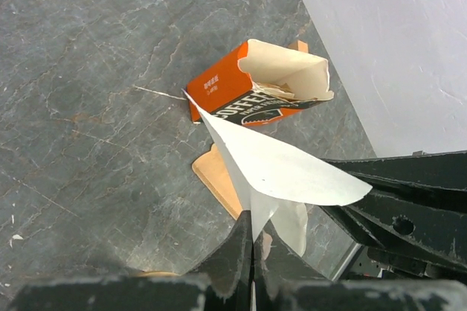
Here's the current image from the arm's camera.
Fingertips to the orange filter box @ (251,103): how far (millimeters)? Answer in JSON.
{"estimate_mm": 250}

